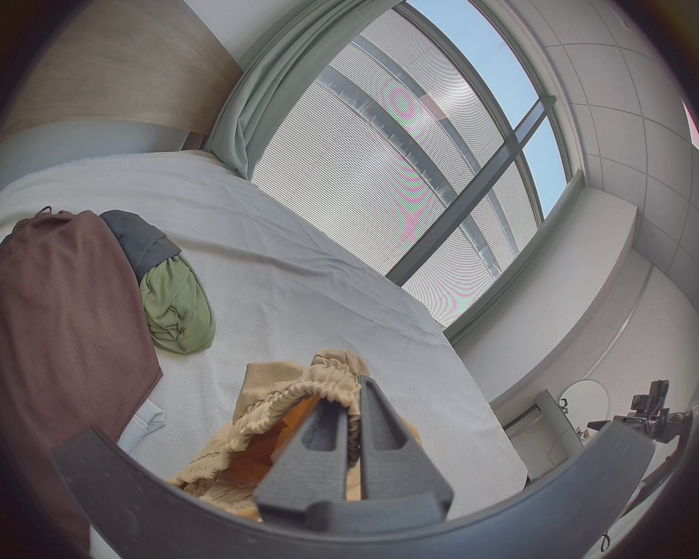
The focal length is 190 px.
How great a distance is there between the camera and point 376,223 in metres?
1.298

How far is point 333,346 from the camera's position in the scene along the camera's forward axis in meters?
0.397

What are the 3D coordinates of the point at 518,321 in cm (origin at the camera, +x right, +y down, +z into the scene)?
(166.0, 40.2, 143.2)

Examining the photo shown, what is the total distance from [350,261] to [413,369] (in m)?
0.661

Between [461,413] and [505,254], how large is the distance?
5.866ft

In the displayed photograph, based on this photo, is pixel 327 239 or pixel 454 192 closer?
pixel 327 239

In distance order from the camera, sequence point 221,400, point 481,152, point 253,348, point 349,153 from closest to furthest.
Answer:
point 221,400
point 253,348
point 349,153
point 481,152

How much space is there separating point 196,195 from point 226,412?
56.8 centimetres

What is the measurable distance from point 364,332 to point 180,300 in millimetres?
453

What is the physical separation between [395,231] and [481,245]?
0.855m

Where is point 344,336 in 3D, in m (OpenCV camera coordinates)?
(-0.012, 0.138, 0.453)

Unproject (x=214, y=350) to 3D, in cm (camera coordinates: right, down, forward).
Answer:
(-18.3, 9.6, 21.4)

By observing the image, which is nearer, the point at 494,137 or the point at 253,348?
the point at 253,348

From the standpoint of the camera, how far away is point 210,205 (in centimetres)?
45.6

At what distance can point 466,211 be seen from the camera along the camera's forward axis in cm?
125.1

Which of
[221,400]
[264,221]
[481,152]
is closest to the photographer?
[221,400]

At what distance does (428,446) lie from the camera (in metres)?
0.313

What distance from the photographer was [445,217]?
134.2cm

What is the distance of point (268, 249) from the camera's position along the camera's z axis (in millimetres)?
509

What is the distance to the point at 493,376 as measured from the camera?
1.394 metres

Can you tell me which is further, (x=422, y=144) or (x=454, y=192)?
(x=454, y=192)

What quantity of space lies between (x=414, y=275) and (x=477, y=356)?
1.117 metres

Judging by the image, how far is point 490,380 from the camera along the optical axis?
1.399 m
